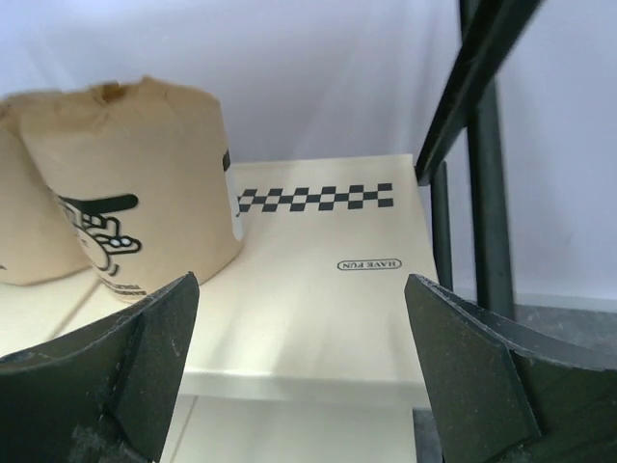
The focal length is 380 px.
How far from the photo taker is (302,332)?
20.9cm

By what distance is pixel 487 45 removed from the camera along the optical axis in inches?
5.85

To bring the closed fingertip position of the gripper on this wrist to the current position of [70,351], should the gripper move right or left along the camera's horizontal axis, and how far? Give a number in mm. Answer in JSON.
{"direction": "left", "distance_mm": 47}

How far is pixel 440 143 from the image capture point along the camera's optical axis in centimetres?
25.2

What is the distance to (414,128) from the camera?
424mm

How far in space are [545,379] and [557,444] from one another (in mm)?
11

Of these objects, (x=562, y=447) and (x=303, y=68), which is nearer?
(x=562, y=447)

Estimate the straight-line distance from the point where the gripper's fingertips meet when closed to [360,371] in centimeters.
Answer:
6.5

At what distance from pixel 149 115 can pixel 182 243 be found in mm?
75

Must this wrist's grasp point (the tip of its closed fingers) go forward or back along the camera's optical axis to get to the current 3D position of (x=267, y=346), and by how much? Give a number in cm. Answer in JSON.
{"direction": "forward", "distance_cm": 5.4}

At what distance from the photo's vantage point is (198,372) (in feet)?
0.639

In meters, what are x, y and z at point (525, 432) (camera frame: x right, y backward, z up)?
(0.041, -0.070, -0.038)

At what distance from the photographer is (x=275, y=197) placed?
338mm

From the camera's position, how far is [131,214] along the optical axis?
0.663 ft

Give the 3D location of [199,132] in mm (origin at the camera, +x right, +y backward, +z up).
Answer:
(-55, -194, 51)

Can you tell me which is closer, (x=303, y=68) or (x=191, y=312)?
(x=191, y=312)

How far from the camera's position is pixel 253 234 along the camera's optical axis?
29.5cm

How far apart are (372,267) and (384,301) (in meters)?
0.031

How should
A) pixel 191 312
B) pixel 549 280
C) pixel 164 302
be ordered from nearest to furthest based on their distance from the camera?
pixel 164 302
pixel 191 312
pixel 549 280

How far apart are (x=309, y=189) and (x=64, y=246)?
0.638 feet

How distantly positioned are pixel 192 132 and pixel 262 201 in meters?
0.147

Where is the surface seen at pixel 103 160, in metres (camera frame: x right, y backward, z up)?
(-0.100, -0.184, 0.035)

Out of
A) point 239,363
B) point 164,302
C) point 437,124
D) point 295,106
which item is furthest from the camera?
point 295,106

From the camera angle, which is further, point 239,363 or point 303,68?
point 303,68

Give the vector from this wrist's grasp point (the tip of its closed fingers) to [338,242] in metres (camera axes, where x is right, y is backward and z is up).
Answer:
(0.025, -0.124, 0.013)

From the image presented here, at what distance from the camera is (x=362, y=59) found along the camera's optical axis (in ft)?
1.294

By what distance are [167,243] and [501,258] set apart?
0.180 metres
